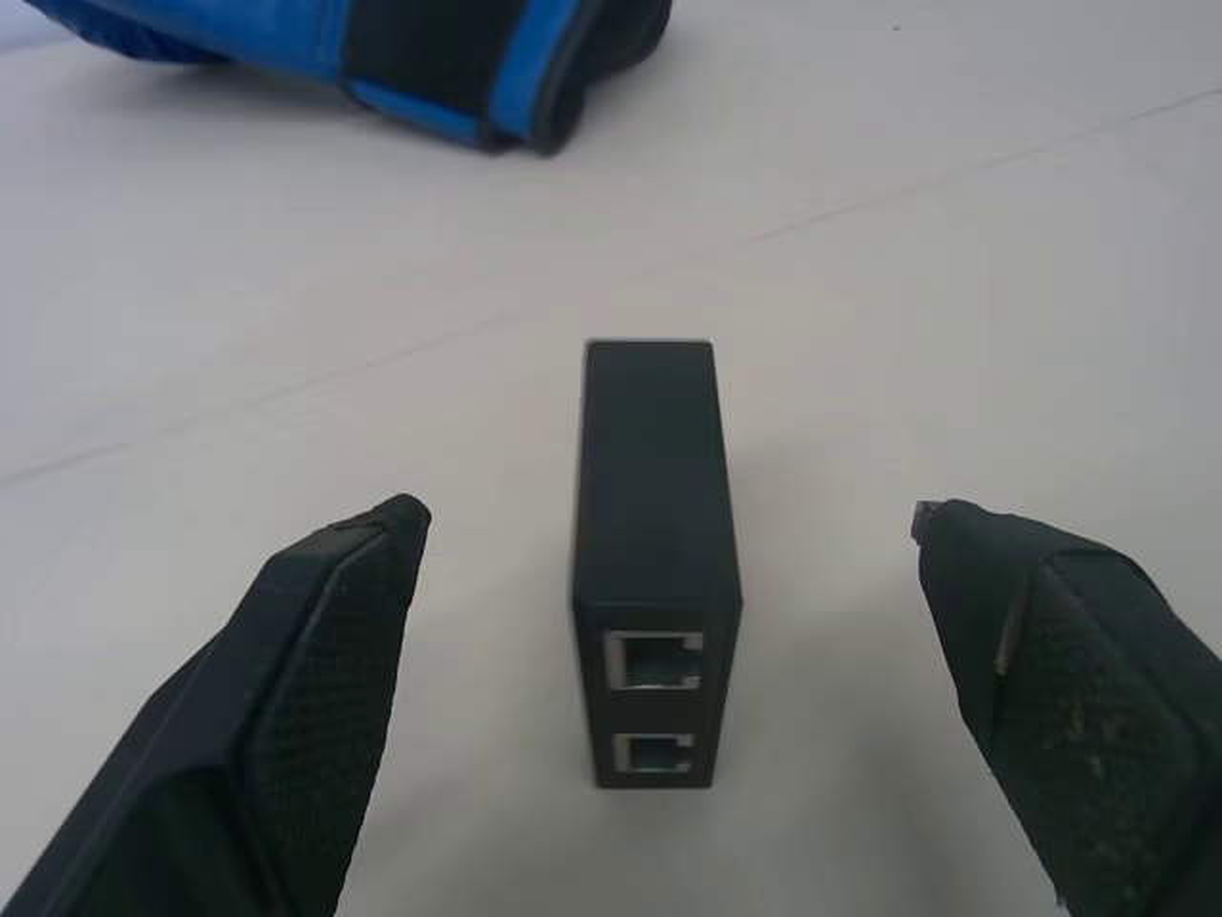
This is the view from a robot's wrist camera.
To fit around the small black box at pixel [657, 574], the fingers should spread 1.9 cm.
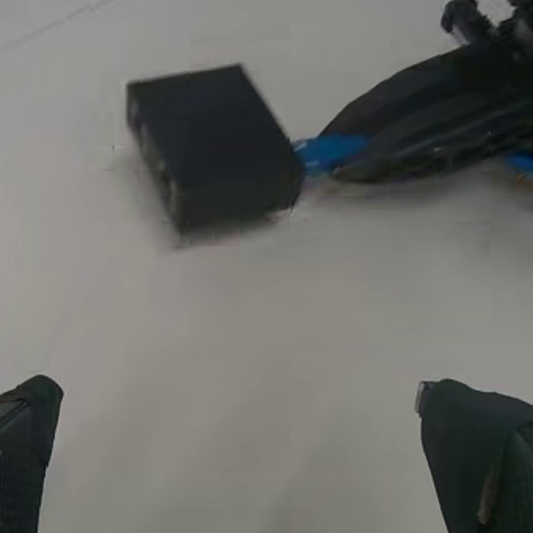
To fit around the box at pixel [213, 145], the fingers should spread 4.8 cm.
